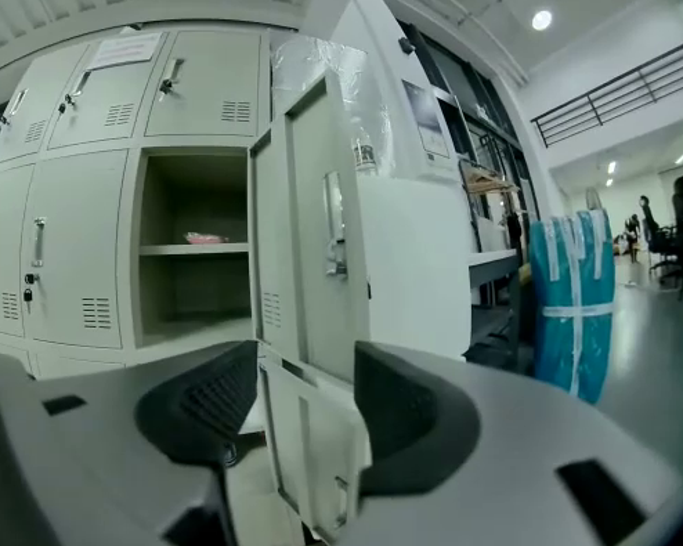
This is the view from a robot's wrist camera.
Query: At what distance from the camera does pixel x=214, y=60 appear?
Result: Roughly 0.310 metres
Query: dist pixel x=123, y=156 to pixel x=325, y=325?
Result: Roughly 0.514 metres
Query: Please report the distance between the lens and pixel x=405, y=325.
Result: Roughly 0.481 metres
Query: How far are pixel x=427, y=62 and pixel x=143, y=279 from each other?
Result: Roughly 3.846 metres
